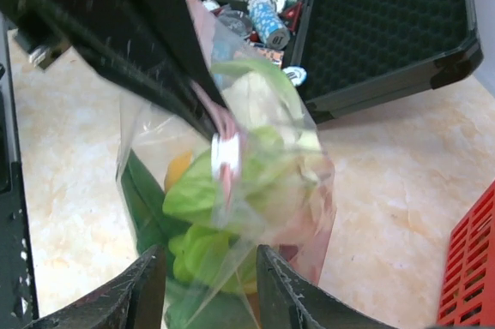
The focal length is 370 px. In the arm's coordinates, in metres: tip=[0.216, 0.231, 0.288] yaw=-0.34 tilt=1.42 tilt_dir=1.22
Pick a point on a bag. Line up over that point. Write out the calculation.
Bag: pixel (230, 172)
Where the gripper would land: (210, 313)
Gap right in the picture ~ 0.006 m
Gap up in the picture ~ 0.015 m
Picture right, in the arm's axes = (cos(yaw), sin(yaw)) = (cos(-0.34), sin(-0.34)) = (0.943, -0.333)
Picture up, in the arm's axes = (-sin(yaw), cos(yaw)) = (0.333, 0.943)
Move = gap right * picture right + gap up * picture up = 0.006 * (0.943, -0.333) + 0.015 * (0.333, 0.943) = (0.011, 0.012) m
New position = tip + move = (0.216, 0.231) + (0.011, 0.012) = (0.227, 0.243) m
Distance to move = sqrt(0.011**2 + 0.012**2) = 0.016 m
Already lined up (within 0.02 m)? 0.016 < 0.02, so yes
